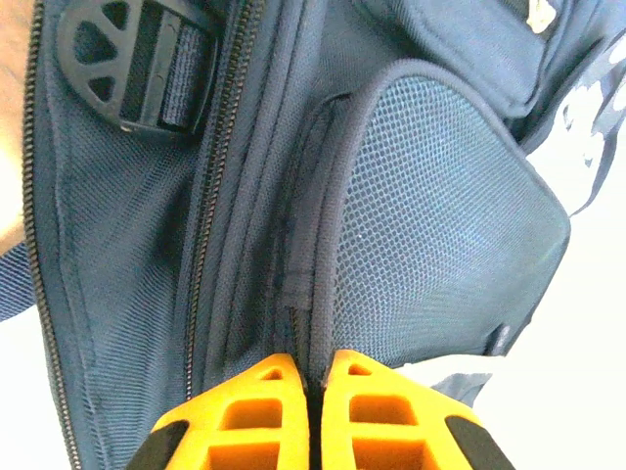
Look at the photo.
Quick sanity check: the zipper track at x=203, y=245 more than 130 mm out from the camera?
no

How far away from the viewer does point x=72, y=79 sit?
~82 mm

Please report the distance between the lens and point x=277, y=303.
~96 mm

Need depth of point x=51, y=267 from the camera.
~95 mm

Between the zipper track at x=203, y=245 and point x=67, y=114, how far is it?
~43 mm

